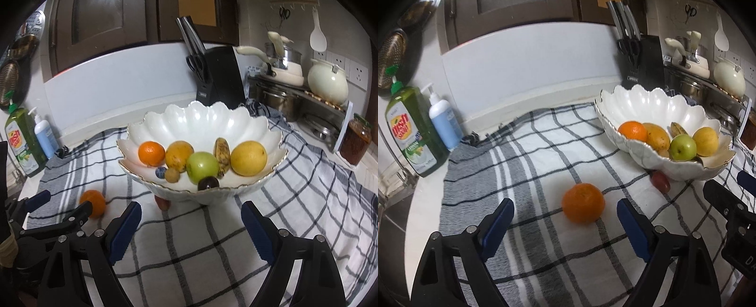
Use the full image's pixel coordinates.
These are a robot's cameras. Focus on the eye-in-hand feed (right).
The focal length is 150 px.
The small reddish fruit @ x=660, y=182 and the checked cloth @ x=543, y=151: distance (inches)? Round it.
8
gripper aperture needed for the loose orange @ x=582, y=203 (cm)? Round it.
5
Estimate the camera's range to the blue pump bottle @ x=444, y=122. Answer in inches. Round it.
9
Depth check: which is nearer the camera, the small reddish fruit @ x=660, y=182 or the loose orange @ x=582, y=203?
loose orange
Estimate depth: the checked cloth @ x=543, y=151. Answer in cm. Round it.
25
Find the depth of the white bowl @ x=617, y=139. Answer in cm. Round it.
18
